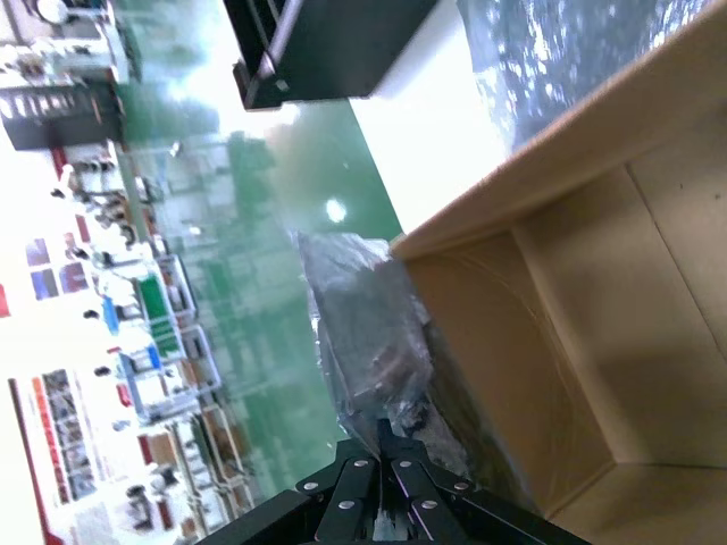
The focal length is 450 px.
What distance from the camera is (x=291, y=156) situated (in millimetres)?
2749

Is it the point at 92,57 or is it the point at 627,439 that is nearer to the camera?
the point at 627,439

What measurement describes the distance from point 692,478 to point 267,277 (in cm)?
347.9

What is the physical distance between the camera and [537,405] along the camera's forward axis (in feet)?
1.23

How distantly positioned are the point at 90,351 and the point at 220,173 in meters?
3.71

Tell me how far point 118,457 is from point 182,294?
2257 millimetres

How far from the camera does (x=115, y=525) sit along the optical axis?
562.1 cm

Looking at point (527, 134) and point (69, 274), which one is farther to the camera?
point (69, 274)

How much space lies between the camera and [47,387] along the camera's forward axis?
18.882 ft

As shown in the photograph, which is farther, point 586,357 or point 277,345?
point 277,345

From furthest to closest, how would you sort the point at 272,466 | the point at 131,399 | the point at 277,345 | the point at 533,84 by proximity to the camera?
the point at 131,399, the point at 272,466, the point at 277,345, the point at 533,84

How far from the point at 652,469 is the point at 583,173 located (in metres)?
0.24

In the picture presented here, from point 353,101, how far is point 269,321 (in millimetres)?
3431

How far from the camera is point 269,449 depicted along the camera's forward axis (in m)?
4.82

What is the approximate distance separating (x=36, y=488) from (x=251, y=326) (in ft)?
12.67

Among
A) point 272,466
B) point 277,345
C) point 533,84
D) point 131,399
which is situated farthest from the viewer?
point 131,399

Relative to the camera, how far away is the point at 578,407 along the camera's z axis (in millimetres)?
390

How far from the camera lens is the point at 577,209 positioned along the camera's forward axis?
14.13 inches

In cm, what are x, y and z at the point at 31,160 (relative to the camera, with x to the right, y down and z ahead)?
(-460.5, -153.4, 616.4)

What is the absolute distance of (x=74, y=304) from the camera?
6.05 m

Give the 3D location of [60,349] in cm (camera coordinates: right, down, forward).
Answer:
(-400.9, 105.6, 590.2)

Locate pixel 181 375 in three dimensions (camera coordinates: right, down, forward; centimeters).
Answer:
(-236.5, 138.6, 585.9)

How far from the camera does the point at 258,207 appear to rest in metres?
3.43
